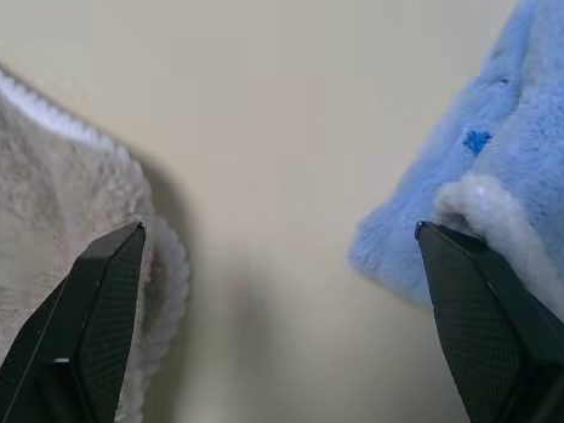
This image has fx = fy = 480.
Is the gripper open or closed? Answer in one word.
Open

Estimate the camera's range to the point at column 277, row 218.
0.156m.

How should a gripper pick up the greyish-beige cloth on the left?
Pinch a raised fold or edge of the fabric gently and lift it slowly.

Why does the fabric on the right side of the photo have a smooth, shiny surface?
It doesn't; it's fluffy.

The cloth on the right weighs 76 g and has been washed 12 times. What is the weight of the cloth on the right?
76 g

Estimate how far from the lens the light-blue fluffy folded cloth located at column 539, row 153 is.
0.122m.

